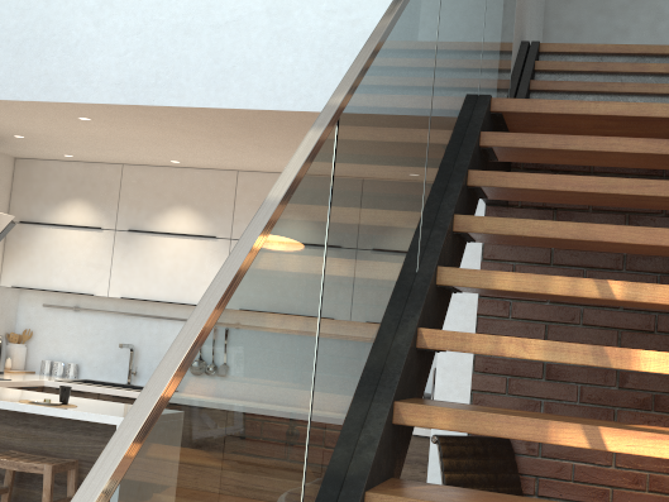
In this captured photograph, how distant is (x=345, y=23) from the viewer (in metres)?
5.36

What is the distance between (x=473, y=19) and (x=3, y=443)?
3458 millimetres

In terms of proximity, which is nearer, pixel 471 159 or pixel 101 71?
pixel 471 159

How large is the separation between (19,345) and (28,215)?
3.14 ft

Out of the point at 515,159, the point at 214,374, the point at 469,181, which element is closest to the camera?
the point at 214,374

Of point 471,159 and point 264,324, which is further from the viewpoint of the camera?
point 471,159

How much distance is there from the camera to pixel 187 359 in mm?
1356

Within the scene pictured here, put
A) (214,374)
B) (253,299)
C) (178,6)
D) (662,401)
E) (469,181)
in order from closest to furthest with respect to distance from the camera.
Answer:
(214,374) → (253,299) → (469,181) → (662,401) → (178,6)

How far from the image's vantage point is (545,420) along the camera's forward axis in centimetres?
250

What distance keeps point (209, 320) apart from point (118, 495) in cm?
29

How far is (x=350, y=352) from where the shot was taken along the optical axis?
2300mm

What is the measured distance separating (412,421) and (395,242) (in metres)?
0.43

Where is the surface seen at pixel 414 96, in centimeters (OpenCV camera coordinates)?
(20, -38, 281)

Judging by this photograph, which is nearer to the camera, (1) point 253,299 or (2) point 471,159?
(1) point 253,299

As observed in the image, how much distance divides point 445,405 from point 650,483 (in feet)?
8.32

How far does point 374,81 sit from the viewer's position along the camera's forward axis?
2337 mm

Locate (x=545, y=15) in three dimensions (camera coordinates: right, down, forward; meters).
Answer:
(1.71, -1.92, 9.28)

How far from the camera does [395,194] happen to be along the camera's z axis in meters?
2.65

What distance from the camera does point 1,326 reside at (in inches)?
316

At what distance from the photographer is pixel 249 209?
757cm

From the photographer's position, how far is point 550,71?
6134 mm

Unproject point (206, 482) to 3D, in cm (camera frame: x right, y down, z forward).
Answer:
(-17, 30, 148)

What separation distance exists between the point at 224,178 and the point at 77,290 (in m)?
1.32
